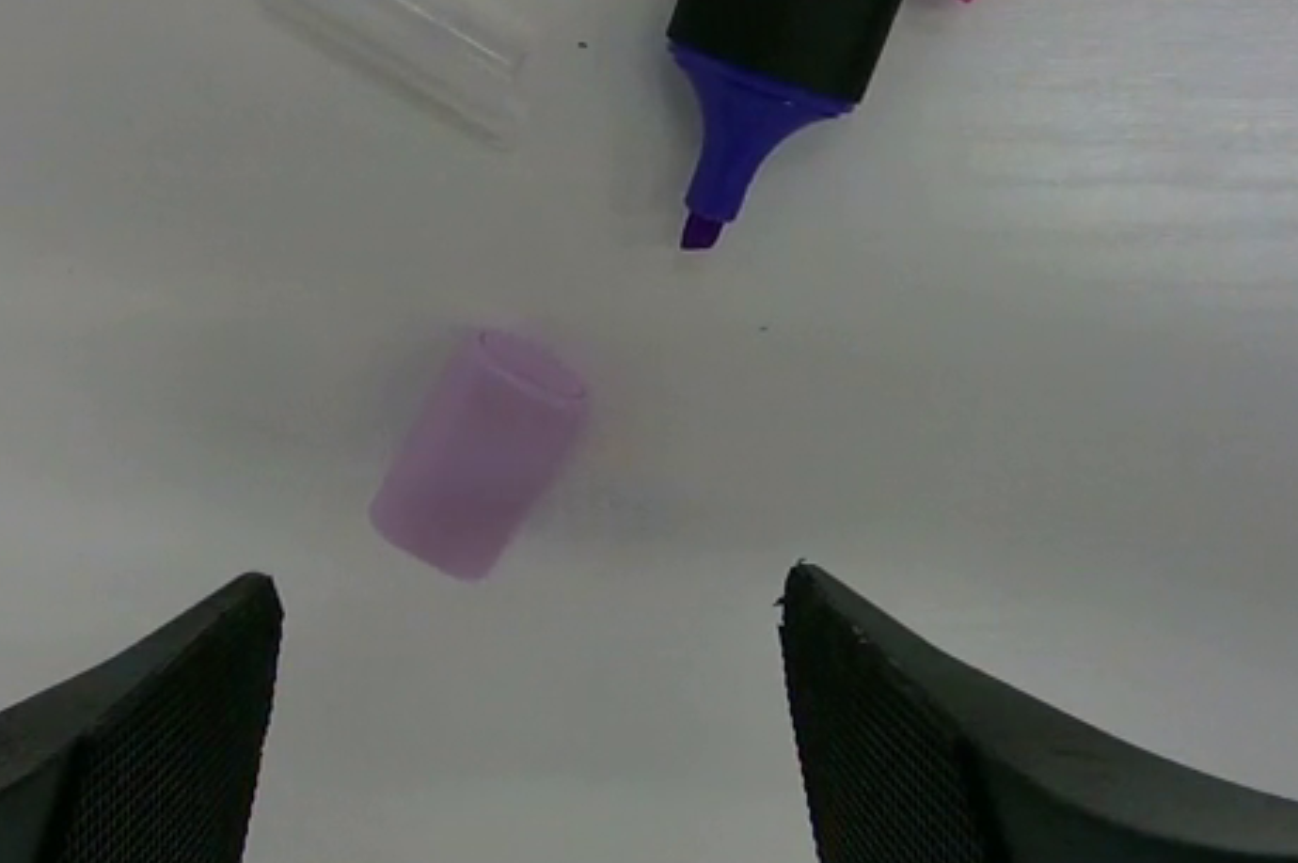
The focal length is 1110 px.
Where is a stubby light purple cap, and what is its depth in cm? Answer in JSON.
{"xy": [503, 418], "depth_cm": 17.3}
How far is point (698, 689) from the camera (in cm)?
20.7
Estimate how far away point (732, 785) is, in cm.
21.6
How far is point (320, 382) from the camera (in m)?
0.192
